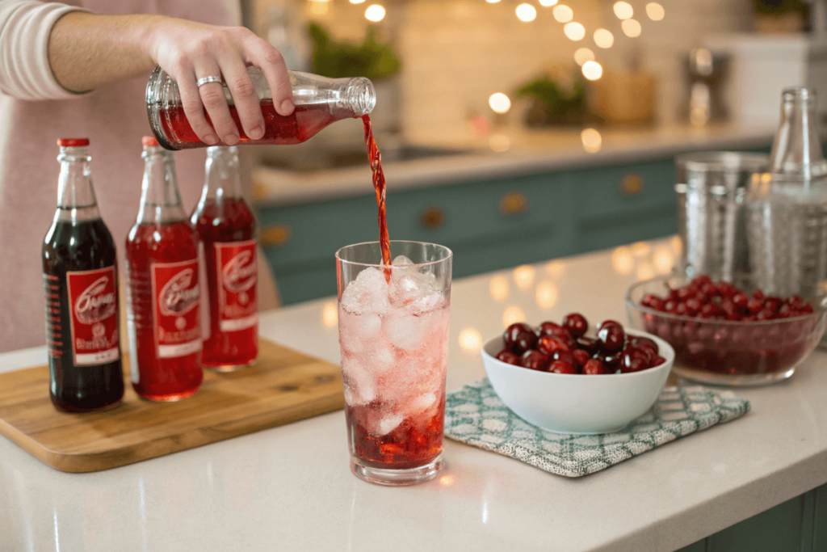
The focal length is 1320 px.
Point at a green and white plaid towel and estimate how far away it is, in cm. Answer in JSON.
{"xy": [574, 449], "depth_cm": 90.4}
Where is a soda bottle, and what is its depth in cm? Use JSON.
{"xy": [80, 292], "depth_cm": 94.5}
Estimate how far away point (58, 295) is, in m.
0.95
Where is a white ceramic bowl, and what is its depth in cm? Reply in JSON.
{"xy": [577, 392], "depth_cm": 90.6}
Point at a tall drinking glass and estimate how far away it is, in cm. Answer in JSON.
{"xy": [393, 357], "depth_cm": 84.7}
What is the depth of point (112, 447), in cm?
90.7
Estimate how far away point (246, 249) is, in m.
1.06
